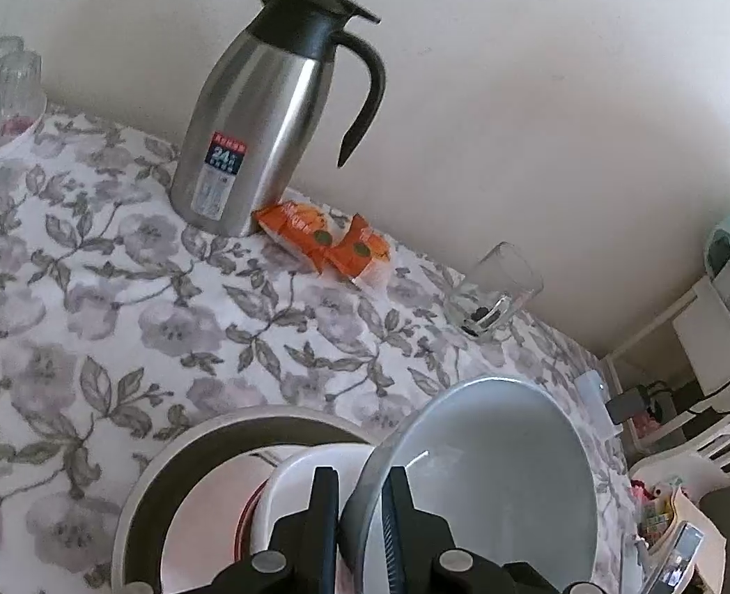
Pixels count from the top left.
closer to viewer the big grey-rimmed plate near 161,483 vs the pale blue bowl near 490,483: the pale blue bowl
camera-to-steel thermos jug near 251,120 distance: 365 mm
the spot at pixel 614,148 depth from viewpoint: 524 mm
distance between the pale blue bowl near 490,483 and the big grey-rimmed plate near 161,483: 179 mm
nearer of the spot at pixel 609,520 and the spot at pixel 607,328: the spot at pixel 609,520
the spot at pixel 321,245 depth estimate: 466 mm
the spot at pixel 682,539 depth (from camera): 380 mm
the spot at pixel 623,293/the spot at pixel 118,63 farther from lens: the spot at pixel 623,293
